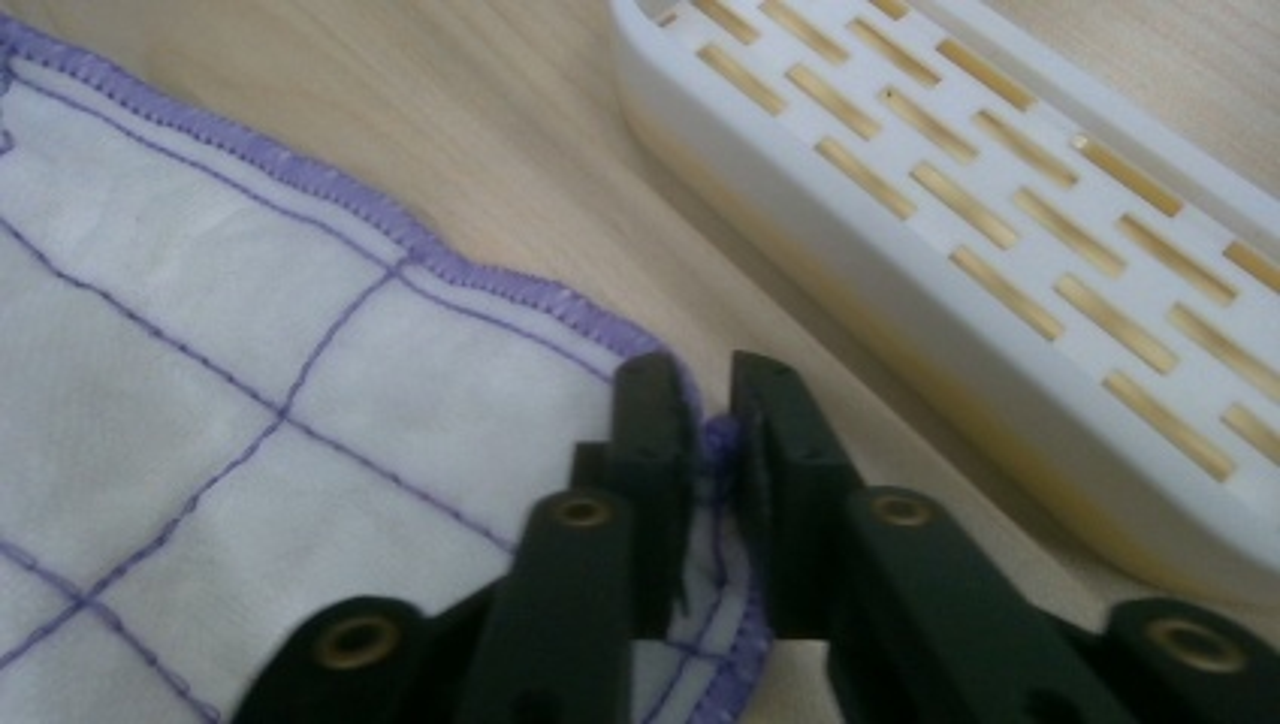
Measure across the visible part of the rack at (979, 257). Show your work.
Actual size ≈ 6.7 cm
Edge pixels: (888, 363), (1125, 101)
Size in the image = √((1125 − 888)² + (363 − 101)²) = 353 px
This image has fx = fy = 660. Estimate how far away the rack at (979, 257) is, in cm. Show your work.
Depth = focal length × actual size / size in the image = 660 × 6.7 / 353 = 12.5 cm
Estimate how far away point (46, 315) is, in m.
0.110
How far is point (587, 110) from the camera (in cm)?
14.1
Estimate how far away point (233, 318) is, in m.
0.110
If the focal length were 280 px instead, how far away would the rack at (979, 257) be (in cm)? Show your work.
Depth = focal length × actual size / size in the image = 280 × 6.7 / 353 = 5.3 cm
